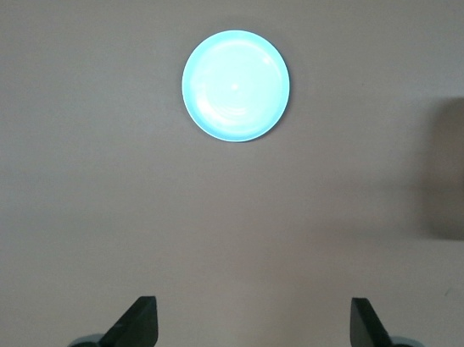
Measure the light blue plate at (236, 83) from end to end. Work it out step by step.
True size ≈ 18.5 cm
Edges: (197, 124), (274, 47)
Size in the image = √((274 - 197)² + (124 - 47)²) = 109 px
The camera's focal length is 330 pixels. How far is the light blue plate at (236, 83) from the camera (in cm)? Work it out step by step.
Depth = focal length × true size / size in the image = 330 × 18.5 / 109 = 56.0 cm
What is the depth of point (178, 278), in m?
0.64
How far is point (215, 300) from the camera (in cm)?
64.3
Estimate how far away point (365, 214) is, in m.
0.61
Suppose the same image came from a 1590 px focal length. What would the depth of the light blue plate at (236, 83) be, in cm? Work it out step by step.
Depth = focal length × true size / size in the image = 1590 × 18.5 / 109 = 269.9 cm
